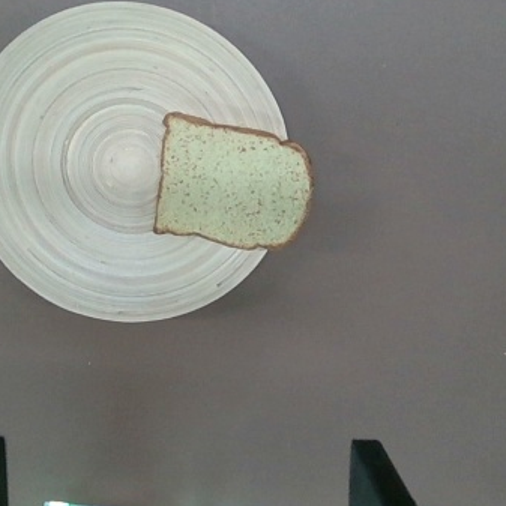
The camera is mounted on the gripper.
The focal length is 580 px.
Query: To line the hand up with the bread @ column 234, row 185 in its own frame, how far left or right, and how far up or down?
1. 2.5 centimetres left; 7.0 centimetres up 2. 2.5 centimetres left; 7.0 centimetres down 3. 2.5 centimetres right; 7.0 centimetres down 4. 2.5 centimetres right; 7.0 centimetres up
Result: 4. 2.5 centimetres right; 7.0 centimetres up
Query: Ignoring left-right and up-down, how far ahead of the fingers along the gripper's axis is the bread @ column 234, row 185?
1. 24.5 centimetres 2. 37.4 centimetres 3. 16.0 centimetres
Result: 2. 37.4 centimetres
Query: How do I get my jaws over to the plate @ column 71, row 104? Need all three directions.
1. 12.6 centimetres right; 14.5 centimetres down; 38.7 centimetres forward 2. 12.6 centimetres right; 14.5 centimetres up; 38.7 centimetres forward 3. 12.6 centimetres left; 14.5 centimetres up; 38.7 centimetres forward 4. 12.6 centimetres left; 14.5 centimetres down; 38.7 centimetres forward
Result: 3. 12.6 centimetres left; 14.5 centimetres up; 38.7 centimetres forward
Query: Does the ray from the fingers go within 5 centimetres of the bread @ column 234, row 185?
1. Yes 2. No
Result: 2. No
